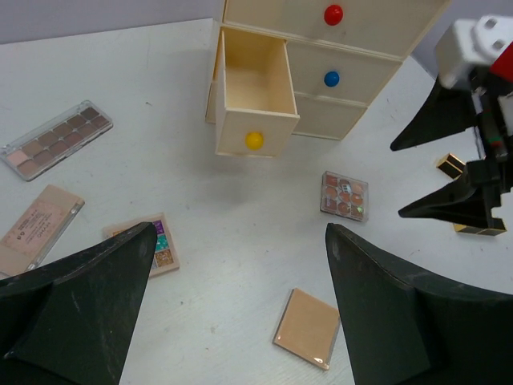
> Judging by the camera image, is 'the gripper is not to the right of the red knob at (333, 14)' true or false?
true
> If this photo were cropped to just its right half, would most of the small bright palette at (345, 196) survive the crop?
yes
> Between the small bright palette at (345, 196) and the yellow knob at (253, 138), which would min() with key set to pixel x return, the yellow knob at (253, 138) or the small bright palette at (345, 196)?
the yellow knob
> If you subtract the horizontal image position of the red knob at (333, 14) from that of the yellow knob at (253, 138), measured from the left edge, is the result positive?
no
